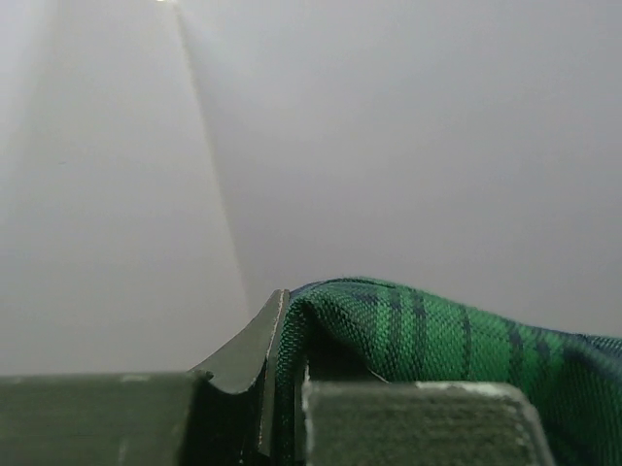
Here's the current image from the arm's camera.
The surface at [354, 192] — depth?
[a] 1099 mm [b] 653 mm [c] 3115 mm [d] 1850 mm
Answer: [b] 653 mm
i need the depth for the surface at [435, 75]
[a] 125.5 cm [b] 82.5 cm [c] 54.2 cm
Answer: [c] 54.2 cm
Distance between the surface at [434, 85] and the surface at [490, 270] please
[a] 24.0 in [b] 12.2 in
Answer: [b] 12.2 in
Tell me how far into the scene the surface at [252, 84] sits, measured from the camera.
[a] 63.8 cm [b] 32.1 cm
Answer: [a] 63.8 cm
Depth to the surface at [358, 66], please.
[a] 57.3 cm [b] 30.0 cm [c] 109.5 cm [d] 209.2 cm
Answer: [a] 57.3 cm
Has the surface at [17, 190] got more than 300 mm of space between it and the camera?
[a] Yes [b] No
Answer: [a] Yes
